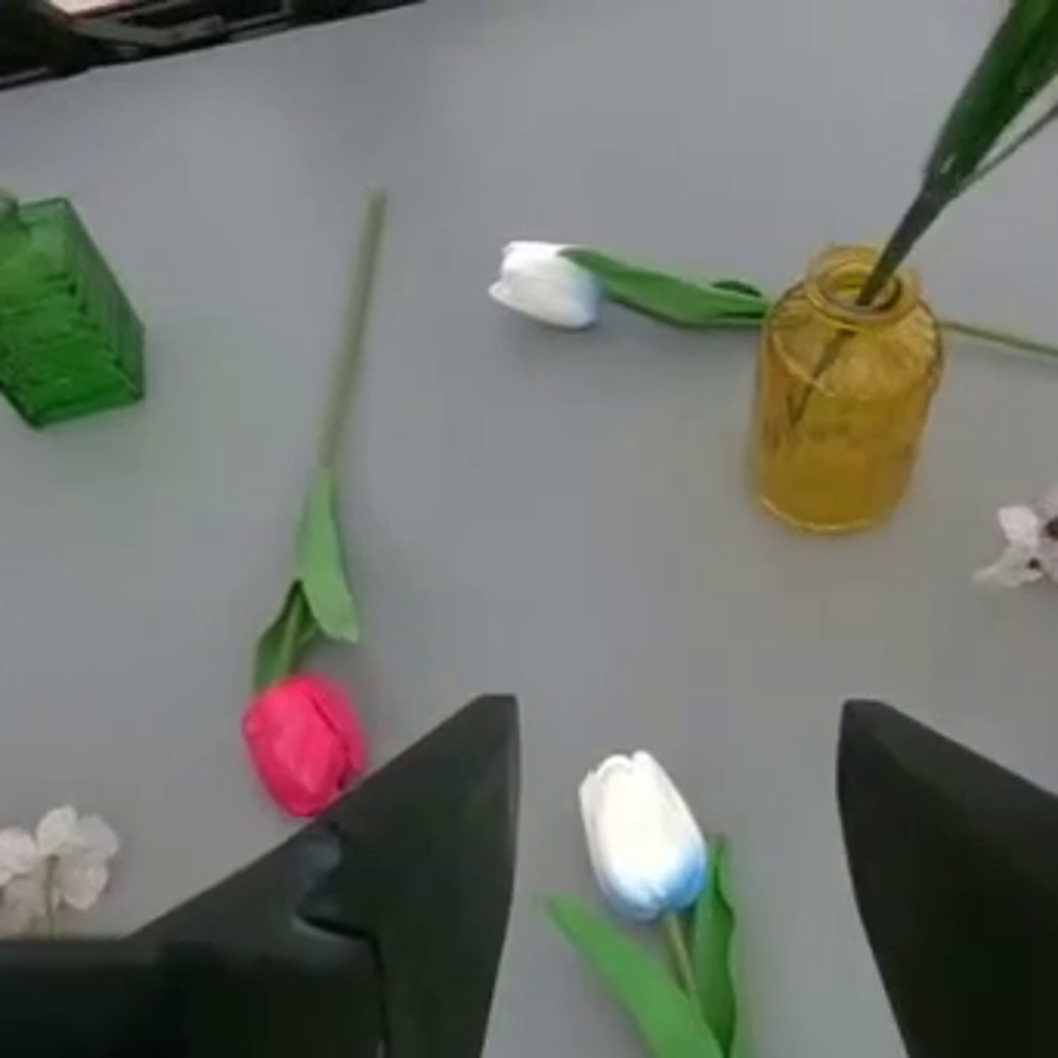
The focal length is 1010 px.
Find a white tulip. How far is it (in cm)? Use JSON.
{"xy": [645, 839], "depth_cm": 28.6}
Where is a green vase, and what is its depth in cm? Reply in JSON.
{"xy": [35, 307], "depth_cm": 38.0}
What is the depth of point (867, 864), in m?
0.096
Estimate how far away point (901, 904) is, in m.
0.088
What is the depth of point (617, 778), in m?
0.298
